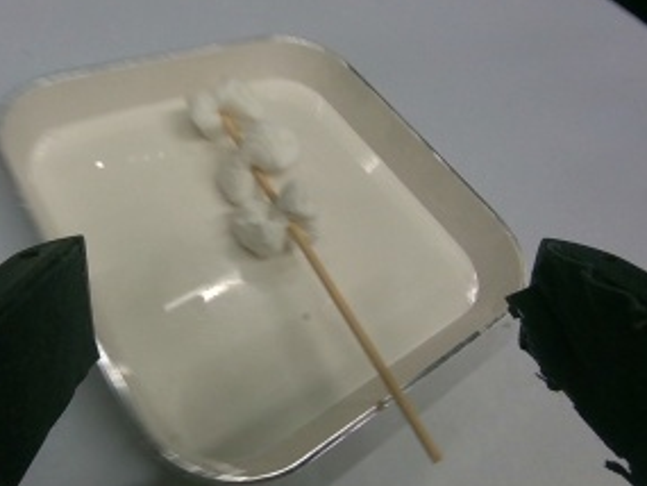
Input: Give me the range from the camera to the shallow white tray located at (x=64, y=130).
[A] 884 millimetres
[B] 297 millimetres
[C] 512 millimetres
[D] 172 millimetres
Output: D
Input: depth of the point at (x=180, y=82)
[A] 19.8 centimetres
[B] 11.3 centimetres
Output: A
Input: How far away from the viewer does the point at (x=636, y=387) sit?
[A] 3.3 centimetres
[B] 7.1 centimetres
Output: B
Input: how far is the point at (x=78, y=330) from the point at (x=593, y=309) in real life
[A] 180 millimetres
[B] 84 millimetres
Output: B
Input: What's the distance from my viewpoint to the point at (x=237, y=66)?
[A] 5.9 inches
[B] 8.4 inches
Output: B
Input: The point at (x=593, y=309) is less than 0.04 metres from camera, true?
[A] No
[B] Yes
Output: A
